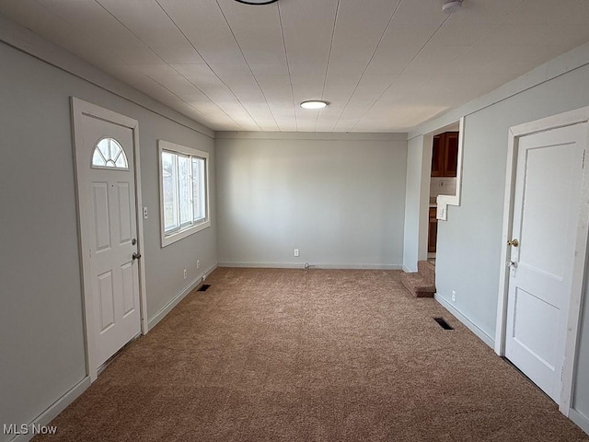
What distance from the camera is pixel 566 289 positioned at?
223 cm

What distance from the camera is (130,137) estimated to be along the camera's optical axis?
10.2 feet

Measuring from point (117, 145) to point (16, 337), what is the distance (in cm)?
167

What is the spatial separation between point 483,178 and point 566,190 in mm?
1043

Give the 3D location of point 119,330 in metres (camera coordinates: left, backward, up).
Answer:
(1.54, -2.96, -0.96)

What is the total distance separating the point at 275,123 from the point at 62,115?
3132mm

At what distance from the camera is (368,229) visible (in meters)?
5.99

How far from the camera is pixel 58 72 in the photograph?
2176mm

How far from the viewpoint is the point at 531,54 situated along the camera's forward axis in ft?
7.27

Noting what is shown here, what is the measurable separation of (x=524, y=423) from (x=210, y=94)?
11.7 feet

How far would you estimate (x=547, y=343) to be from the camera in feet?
8.00

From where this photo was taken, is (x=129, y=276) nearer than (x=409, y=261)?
Yes

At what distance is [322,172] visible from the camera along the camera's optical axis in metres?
5.88

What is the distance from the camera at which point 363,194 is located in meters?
5.91

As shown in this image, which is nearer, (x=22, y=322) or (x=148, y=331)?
(x=22, y=322)

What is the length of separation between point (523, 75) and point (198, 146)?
405cm

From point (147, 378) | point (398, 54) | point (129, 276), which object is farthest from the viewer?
point (129, 276)

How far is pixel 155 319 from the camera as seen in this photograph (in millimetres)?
3613

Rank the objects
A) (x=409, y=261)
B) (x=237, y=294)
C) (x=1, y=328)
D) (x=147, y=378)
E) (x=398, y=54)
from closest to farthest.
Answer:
1. (x=1, y=328)
2. (x=398, y=54)
3. (x=147, y=378)
4. (x=237, y=294)
5. (x=409, y=261)

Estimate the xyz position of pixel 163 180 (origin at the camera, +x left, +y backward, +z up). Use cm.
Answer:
(154, -396, 47)

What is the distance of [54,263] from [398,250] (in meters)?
5.13

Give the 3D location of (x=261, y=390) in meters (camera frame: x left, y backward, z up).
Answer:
(0.24, -2.46, -1.24)

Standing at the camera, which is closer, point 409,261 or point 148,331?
point 148,331
